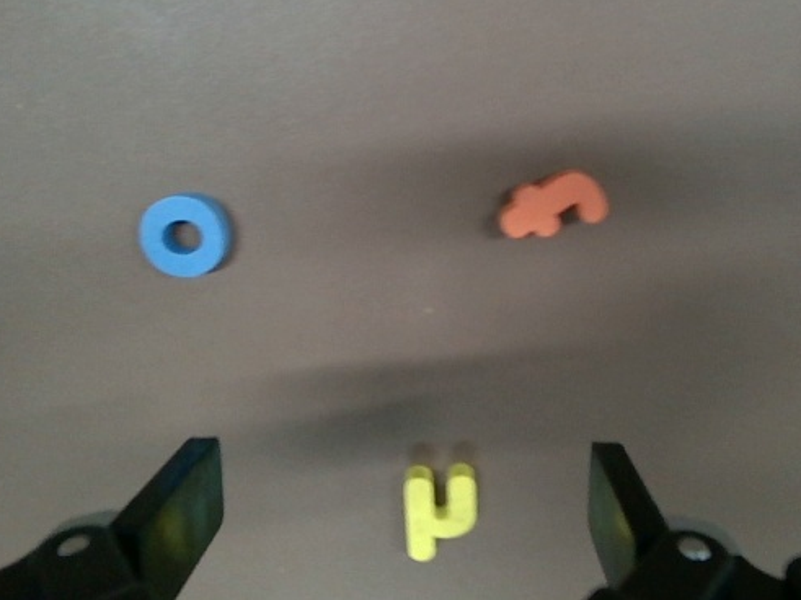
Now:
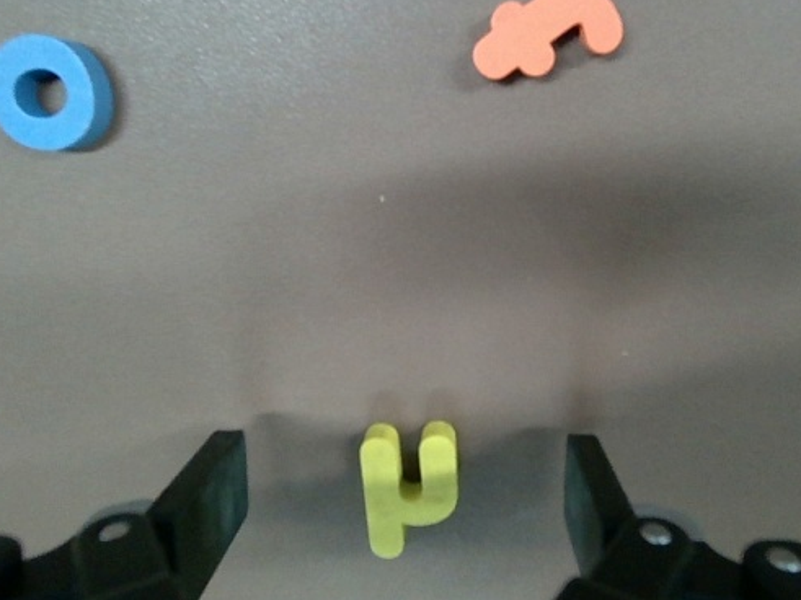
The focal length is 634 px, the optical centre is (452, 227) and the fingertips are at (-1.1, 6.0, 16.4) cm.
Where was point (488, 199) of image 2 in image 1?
[508, 314]
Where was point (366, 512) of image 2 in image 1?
[405, 529]
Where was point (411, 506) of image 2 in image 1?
[440, 524]
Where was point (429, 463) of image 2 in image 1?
[455, 494]
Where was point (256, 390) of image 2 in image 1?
[316, 440]
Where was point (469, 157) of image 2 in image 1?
[495, 286]
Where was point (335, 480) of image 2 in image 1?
[380, 505]
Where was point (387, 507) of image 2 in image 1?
[422, 525]
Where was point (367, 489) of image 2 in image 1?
[407, 512]
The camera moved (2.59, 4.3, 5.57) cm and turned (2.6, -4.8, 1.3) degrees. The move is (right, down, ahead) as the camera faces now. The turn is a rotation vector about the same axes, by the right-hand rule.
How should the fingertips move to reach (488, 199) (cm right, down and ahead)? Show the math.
Same point in image 1: (508, 314)
Lens distortion: small
Without the rotation = (508, 314) rotated by (-2.6, 4.8, -1.3) degrees = (565, 343)
Disparity in y = 343 - 199 = 144 px
Pixels from centre = 343 - 227 = 116 px
Depth = (focal length * move down - pixels from centre * move ahead) / disparity = (634 * 4.3 - 116 * 5.57) / 144 = (2726.2 - 646.12) / 144 = 2080.08 / 144 = 14.4 cm
Right of the camera = (x - centre x) * depth / focal length = (488 - 452) * 14.4 / 634 = 0.8 cm
Down from the camera = (y - centre y) * depth / focal length = (199 - 227) * 14.4 / 634 = -0.6 cm
From the fingertips = (right, down, depth) - fingertips = (0.8, -0.6, 14.4) - (-1.1, 6.0, 16.4) = (1.9, -6.6, -2.0) cm
Between the fingers? no
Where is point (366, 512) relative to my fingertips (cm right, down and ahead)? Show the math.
Same point in image 1: (405, 529)
Lens distortion: small
Without the rotation = (405, 529) rotated by (-2.6, 4.8, -1.3) degrees = (465, 565)
Disparity in x = 465 - 366 = 99 px
Pixels from centre = 465 - 452 = 13 px
Depth = (focal length * move right - pixels from centre * move ahead) / disparity = (634 * 2.59 - 13 * 5.57) / 99 = (1642.06 - 72.41) / 99 = 1569.65 / 99 = 15.9 cm
Right of the camera = (x - centre x) * depth / focal length = (366 - 452) * 15.9 / 634 = -2.2 cm
Down from the camera = (y - centre y) * depth / focal length = (512 - 227) * 15.9 / 634 = 7.1 cm
From the fingertips = (right, down, depth) - fingertips = (-2.2, 7.1, 15.9) - (-1.1, 6.0, 16.4) = (-1.1, 1.1, -0.5) cm
Between the fingers? maybe
